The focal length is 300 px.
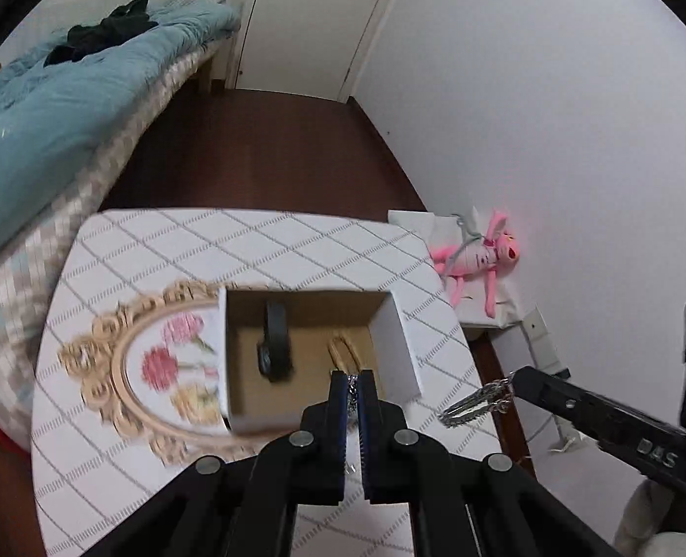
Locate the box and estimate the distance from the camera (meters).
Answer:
[399,340], 0.295 meters

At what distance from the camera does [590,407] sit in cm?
10.7

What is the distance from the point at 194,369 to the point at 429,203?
1.174 meters

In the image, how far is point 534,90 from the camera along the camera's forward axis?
66.5 cm

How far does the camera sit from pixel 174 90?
754mm

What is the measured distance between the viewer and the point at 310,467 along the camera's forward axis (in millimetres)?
81

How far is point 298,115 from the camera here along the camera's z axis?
167.9 centimetres

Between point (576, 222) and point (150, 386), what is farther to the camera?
point (576, 222)

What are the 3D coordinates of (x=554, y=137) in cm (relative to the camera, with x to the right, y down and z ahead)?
(59.9, -42.1, 63.5)

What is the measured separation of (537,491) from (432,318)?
0.356 m

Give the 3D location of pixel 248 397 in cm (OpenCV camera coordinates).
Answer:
(-9.3, 11.4, 26.7)

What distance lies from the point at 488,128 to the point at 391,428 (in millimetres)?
1089

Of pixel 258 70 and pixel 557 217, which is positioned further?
pixel 258 70

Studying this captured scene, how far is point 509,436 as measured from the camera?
30.16 inches

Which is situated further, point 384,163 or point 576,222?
point 384,163

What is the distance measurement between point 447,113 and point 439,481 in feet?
4.325

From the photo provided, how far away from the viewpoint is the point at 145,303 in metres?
0.287

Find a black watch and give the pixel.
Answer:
(275,347)

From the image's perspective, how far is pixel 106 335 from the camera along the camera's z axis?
248mm
